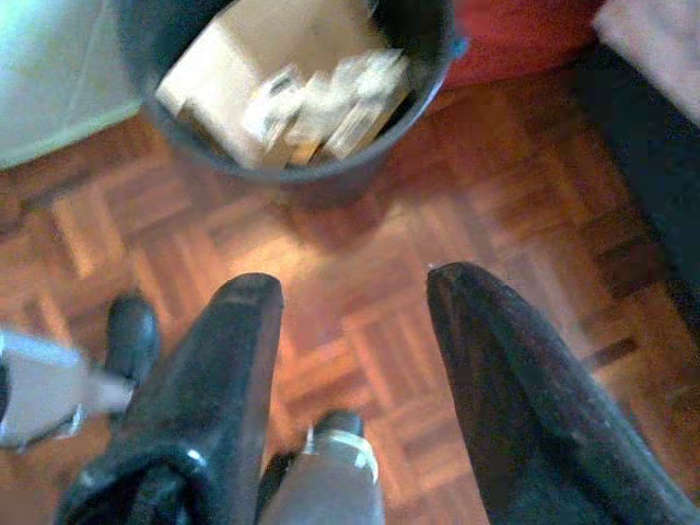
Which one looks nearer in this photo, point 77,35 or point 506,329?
point 506,329

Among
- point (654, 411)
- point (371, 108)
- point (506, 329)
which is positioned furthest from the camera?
point (654, 411)

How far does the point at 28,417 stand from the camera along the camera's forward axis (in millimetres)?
366

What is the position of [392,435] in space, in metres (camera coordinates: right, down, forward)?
(0.061, 0.253, 0.616)

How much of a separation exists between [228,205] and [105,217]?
0.19 metres

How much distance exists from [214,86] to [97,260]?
379mm

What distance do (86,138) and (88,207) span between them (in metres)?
0.10

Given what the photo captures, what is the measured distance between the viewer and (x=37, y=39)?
0.50 m

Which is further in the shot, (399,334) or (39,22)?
(399,334)

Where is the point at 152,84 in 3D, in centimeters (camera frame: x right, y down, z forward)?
(-17.8, -15.7, 39.2)

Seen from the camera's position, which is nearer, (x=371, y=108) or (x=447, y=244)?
(x=371, y=108)

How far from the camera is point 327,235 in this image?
64.5 cm

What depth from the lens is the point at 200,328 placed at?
0.226ft

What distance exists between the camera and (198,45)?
0.41 metres

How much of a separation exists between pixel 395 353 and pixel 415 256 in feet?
0.47

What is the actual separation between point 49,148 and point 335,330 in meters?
0.52

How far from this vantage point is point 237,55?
1.459 feet

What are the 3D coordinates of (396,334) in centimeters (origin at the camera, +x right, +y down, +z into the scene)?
(6.9, 11.0, 63.0)

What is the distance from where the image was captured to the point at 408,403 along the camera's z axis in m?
0.62

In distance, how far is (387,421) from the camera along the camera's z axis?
2.031 feet

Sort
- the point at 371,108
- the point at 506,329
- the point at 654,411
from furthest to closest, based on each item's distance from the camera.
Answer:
the point at 654,411 > the point at 371,108 > the point at 506,329

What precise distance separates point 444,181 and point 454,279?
574 millimetres

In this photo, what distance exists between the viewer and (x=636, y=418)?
2.005 feet
